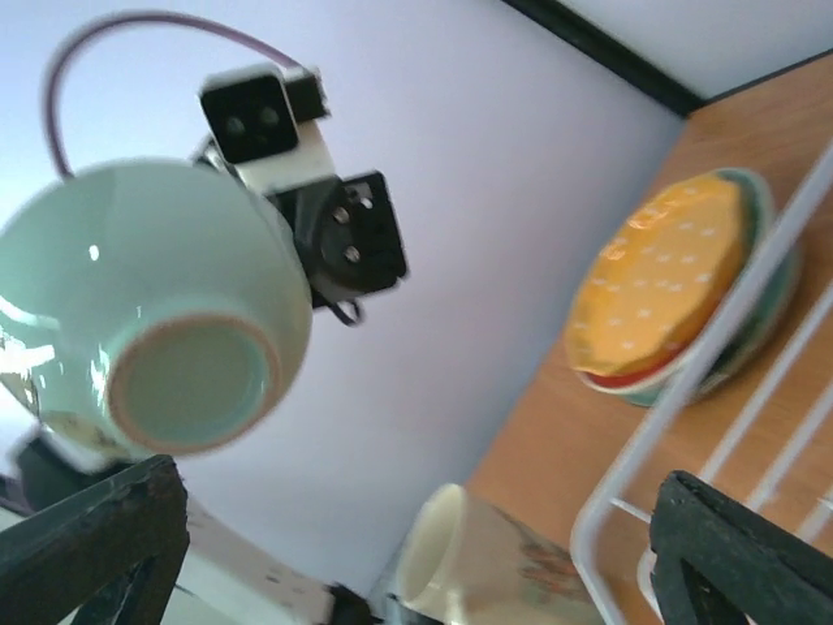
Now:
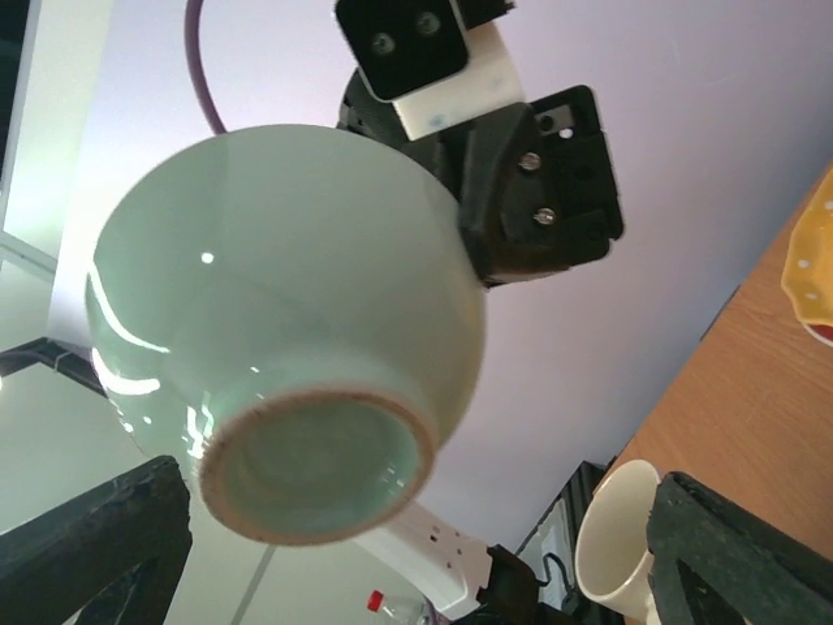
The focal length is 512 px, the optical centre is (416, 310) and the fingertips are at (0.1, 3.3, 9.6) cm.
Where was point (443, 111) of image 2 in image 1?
[278, 179]
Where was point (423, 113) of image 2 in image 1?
[263, 179]
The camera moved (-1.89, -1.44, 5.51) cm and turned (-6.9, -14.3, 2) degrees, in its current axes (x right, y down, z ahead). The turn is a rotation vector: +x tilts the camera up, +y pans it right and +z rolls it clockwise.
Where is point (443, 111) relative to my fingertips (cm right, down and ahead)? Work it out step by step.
In image 1: (278, 179)
Lens distortion: small
Corrected for the turn = (278, 179) rotated by (6.9, 14.3, -2) degrees = (401, 120)
Disparity in x = 401 - 443 = -42 px
Pixels from centre = 401 - 416 = -15 px
Depth = (focal length * move right - pixels from centre * move ahead) / disparity = (512 * (-1.89) - (-15) * 5.51) / (-42) = (-967.68 - (-82.65)) / (-42) = -885.03 / (-42) = 21.1 cm
Right of the camera = (x - centre x) * depth / focal length = (443 - 416) * 21.1 / 512 = 1.1 cm
Down from the camera = (y - centre y) * depth / focal length = (111 - 310) * 21.1 / 512 = -8.2 cm
Offset = (right, down, depth) - fingertips = (1.1, -8.2, 21.1) - (0.1, 3.3, 9.6) = (1.0, -11.5, 11.5) cm
If I closed now, would that point be between the fingertips? no
